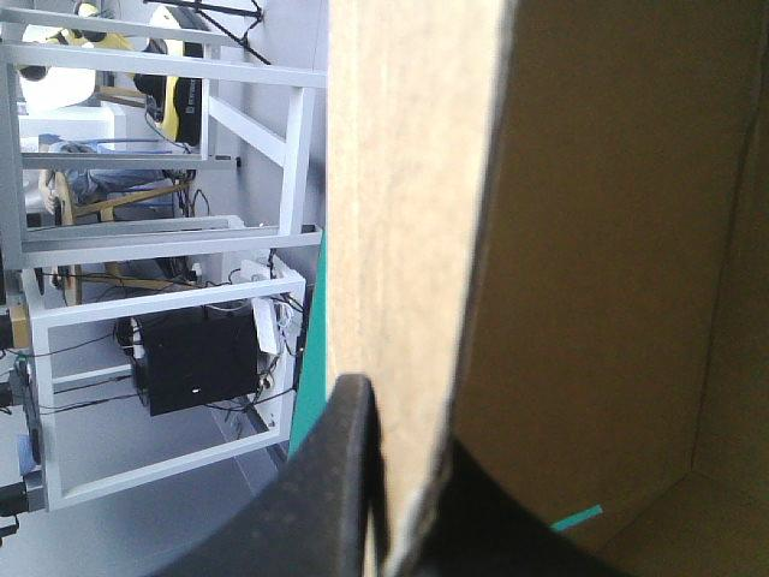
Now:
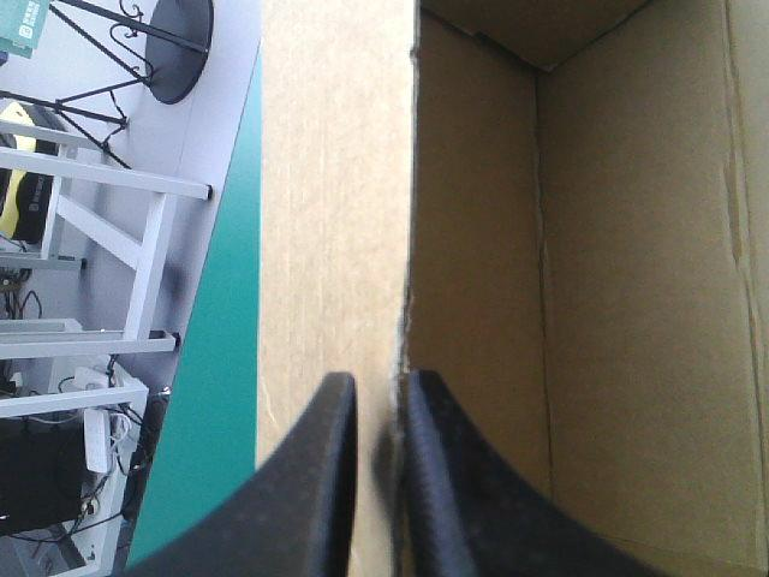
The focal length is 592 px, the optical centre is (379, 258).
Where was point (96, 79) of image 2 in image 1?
out of view
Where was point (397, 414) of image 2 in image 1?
moved
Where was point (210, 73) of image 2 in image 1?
out of view
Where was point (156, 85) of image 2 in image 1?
out of view
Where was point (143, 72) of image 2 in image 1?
out of view
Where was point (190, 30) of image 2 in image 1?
out of view
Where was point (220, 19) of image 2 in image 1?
out of view
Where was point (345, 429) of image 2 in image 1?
on the gripper
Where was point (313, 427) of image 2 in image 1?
on the gripper
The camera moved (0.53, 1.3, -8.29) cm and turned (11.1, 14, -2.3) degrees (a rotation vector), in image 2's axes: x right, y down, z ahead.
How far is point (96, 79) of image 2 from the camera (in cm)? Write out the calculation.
Match in image 1: out of view, so can't triangulate
Estimated depth ~ 257.6 cm
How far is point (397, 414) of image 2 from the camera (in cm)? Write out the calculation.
Match in image 1: it moved, so can't triangulate
Estimated depth ~ 10.9 cm
